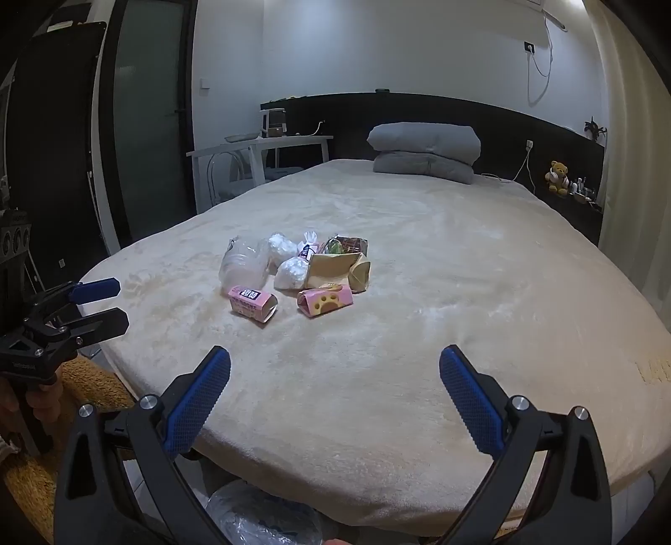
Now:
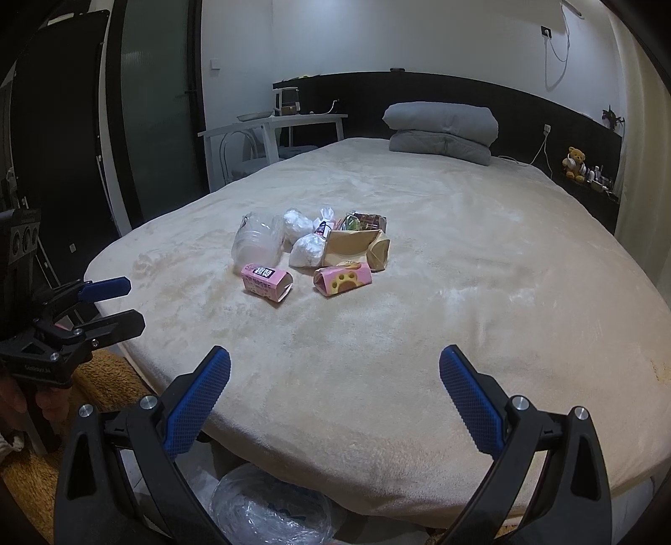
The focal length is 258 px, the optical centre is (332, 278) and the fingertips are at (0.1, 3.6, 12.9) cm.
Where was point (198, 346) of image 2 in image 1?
[187, 364]
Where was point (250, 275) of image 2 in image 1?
[237, 297]
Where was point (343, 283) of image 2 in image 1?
[325, 304]
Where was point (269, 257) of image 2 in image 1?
[255, 279]
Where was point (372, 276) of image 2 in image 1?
[353, 298]
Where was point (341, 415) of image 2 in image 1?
[324, 428]
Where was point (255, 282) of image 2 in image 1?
[242, 304]
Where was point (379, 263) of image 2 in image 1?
[360, 284]
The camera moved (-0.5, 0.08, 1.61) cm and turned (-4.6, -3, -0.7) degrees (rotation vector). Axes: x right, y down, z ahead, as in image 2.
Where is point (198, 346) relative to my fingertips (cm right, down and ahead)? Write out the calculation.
Match in image 1: (187, 364)
Lens distortion: too large to triangulate
Depth by eye ≈ 27.1 cm
Right of the camera ≈ -16.0 cm
Down from the camera ≈ 8.1 cm
From the fingertips = (right, down, depth) − fingertips = (-16.0, 8.1, 27.1) − (0.1, 3.6, 12.9) = (-16.1, 4.5, 14.2) cm
Between the fingers? no
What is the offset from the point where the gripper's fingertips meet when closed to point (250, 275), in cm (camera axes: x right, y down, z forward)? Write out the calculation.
Match in image 1: (237, 297)
Lens distortion: small
With the camera's turn undone = (237, 297) rotated by (4.6, 3, 0.7) degrees = (252, 275)
Disparity in x = 252 − 250 = 2 px, too small to triangulate
Depth by eye ≈ 30.6 cm
Right of the camera ≈ -10.1 cm
Down from the camera ≈ -0.4 cm
From the fingertips = (right, down, depth) − fingertips = (-10.1, -0.4, 30.6) − (0.1, 3.6, 12.9) = (-10.2, -4.0, 17.7) cm
Between the fingers? no
